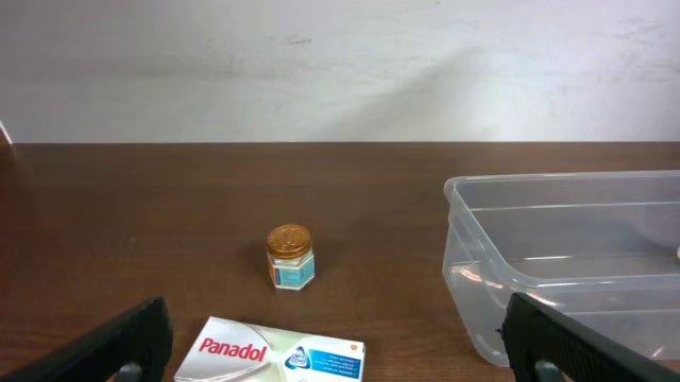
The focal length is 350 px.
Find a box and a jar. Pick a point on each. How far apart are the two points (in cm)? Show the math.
Box: pixel (241, 351), depth ≈ 23.8 cm
Jar: pixel (289, 239), depth ≈ 30.9 cm
Offset in the image plane ≈ 7.2 cm
Depth offset = 30.9 - 23.8 = 7.1 cm
Total distance = sqrt(offset in the image plane^2 + depth offset^2) = sqrt(7.2^2 + 7.1^2) = 10.1 cm
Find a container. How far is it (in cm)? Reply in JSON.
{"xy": [565, 238], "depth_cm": 35.2}
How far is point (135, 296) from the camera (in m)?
0.32
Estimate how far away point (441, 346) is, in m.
0.27
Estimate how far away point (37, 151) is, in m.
0.59
